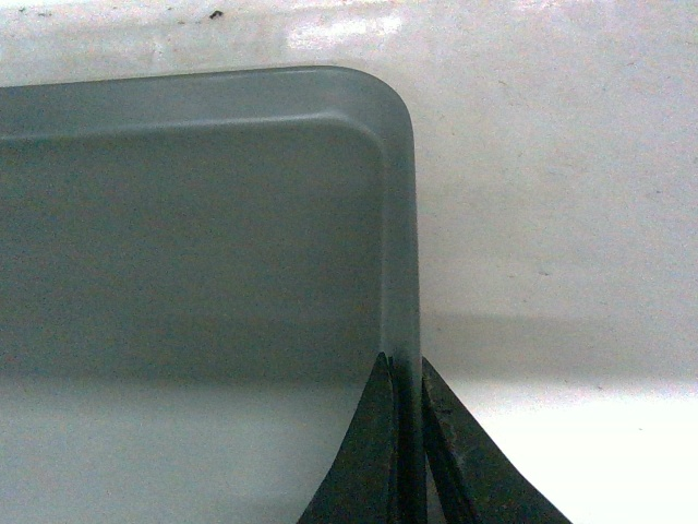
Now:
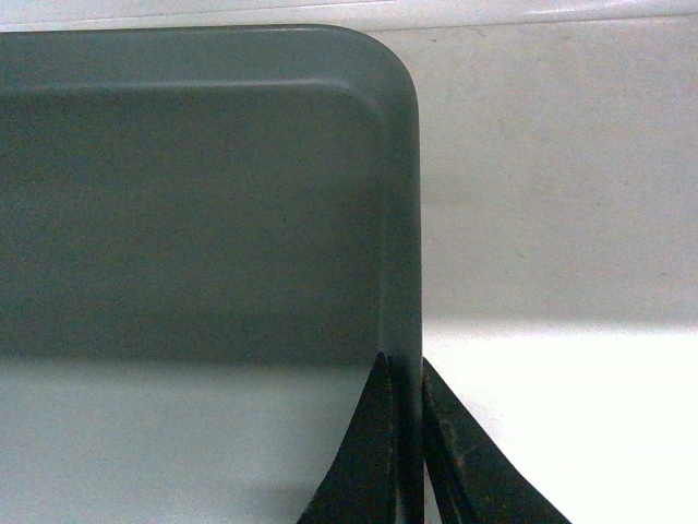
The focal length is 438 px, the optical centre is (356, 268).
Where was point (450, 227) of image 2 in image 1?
[438, 224]
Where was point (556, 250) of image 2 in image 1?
[612, 257]
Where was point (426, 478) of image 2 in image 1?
on the gripper
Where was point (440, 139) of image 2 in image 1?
[421, 99]
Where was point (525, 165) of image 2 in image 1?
[549, 131]
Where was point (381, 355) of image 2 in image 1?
on the gripper
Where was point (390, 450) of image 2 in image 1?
on the gripper
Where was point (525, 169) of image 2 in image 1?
[549, 137]
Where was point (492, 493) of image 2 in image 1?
on the gripper
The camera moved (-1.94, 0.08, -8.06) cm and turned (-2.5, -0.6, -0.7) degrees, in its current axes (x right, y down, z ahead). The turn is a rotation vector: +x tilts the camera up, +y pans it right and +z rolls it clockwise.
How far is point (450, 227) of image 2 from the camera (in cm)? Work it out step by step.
Same point in image 1: (438, 224)
Lens distortion: small
With the camera's turn undone = (438, 224) rotated by (2.5, 0.6, 0.7) degrees = (444, 206)
Shift in y = 206 - 227 = -21 px
Pixels from centre = 206 - 268 = -62 px
Depth = (focal length * move down - pixels from centre * move ahead) / shift = (438 * 0.08 - (-62) * (-8.06)) / (-21) = (35.04 - 499.72) / (-21) = -464.68 / (-21) = 22.1 cm
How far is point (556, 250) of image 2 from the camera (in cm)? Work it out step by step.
Same point in image 1: (612, 257)
Lens distortion: small
With the camera's turn undone = (612, 257) rotated by (2.5, 0.6, 0.7) degrees = (619, 241)
Shift in x = 619 - 556 = 63 px
Pixels from centre = 619 - 356 = 263 px
Depth = (focal length * move right - pixels from centre * move ahead) / shift = (438 * (-1.94) - 263 * (-8.06)) / 63 = (-849.72 - (-2119.78)) / 63 = 1270.06 / 63 = 20.2 cm
